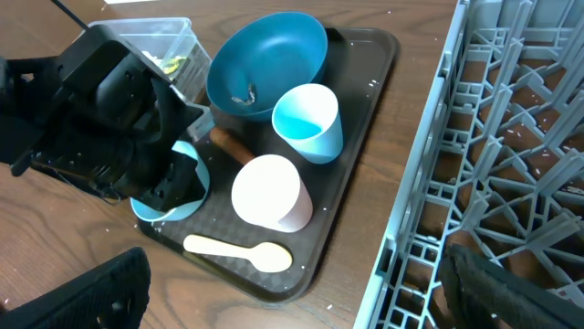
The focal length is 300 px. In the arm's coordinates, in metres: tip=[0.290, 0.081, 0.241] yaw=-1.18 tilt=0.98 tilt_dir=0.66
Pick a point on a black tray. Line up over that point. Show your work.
Black tray: pixel (361, 47)
Spot straight below the gripper: (363, 301)
Offset right in the picture ≈ 0.022 m
Offset up in the picture ≈ 0.358 m
Picture right, in the arm's axes = (cos(yaw), sin(yaw)) = (cos(-1.18), sin(-1.18)) = (0.381, -0.925)
Picture up, in the arm's axes = (-sin(yaw), cos(yaw)) = (0.925, 0.381)
Move = offset right × picture right + offset up × picture up = 0.022 × (0.381, -0.925) + 0.358 × (0.925, 0.381) = (0.340, 0.116) m
Target = tip + move = (0.290, 0.081) + (0.340, 0.116) = (0.630, 0.197) m
Length of the move = √(0.340² + 0.116²) = 0.359 m
Already lined up (within 0.02 m)? 0.359 ≥ 0.02, so no
